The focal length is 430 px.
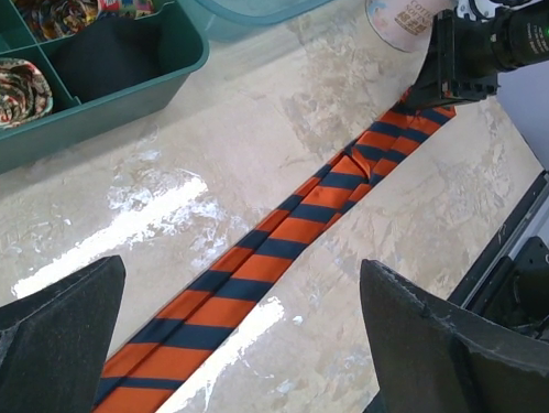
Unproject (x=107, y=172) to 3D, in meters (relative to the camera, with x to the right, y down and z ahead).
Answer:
(-0.142, -0.029, 0.358)

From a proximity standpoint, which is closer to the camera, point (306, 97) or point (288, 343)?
point (288, 343)

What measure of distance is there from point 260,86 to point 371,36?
21.5cm

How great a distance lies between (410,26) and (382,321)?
1.764ft

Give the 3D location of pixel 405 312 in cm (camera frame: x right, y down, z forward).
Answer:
(3.1, 2.5, 10.2)

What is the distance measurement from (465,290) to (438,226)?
3.27 inches

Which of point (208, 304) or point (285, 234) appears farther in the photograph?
point (285, 234)

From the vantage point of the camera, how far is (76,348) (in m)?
0.109

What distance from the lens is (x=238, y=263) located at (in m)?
0.389

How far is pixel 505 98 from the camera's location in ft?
2.382

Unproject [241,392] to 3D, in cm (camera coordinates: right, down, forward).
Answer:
(-2.8, 15.5, 36.0)

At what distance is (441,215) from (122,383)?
0.414 m

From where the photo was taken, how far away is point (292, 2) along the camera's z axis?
0.526m

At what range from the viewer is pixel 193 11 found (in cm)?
38.1

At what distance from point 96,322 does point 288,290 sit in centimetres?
29.8

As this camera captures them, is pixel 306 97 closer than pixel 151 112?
No

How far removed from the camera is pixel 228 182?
41.1 cm

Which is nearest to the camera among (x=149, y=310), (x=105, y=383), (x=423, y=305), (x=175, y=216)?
(x=423, y=305)

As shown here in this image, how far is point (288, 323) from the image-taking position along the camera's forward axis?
39.9 centimetres

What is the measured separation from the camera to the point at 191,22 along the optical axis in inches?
13.41

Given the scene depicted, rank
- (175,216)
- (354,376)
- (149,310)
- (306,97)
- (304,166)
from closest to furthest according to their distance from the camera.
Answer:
(149,310) → (175,216) → (354,376) → (304,166) → (306,97)

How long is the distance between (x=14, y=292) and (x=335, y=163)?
33.0 centimetres

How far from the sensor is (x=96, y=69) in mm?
311
